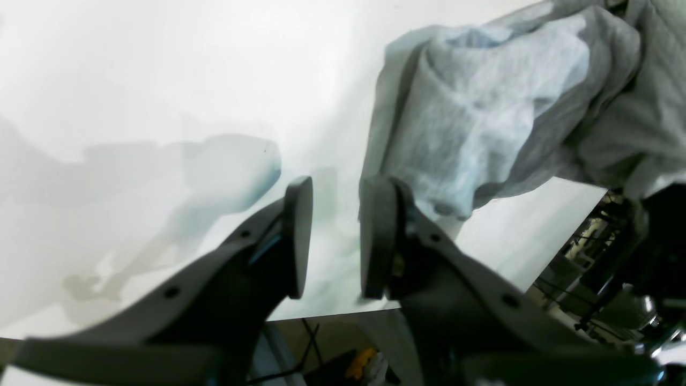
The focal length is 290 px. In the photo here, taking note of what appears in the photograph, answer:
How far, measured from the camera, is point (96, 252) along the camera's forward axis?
0.520ft

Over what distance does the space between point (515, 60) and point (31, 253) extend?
27.8cm

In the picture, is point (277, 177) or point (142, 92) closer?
point (142, 92)

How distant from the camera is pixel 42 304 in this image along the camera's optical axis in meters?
0.157

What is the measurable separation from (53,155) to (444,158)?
19.7cm

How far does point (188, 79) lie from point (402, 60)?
130 mm

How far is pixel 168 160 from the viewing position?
151mm

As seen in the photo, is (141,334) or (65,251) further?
(65,251)

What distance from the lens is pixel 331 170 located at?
213 mm

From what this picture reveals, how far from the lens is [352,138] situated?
0.207m

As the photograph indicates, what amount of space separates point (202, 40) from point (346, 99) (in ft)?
0.284

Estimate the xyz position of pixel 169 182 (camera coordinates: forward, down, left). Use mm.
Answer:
(157, -7, 97)

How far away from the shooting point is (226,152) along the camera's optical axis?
16.4 cm

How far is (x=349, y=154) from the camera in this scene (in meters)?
0.214

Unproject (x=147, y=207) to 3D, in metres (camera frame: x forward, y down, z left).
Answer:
(0.158, 0.006, 0.110)

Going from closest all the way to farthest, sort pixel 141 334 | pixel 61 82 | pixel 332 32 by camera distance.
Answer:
pixel 141 334 → pixel 61 82 → pixel 332 32

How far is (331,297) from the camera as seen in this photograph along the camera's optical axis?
1.024 feet
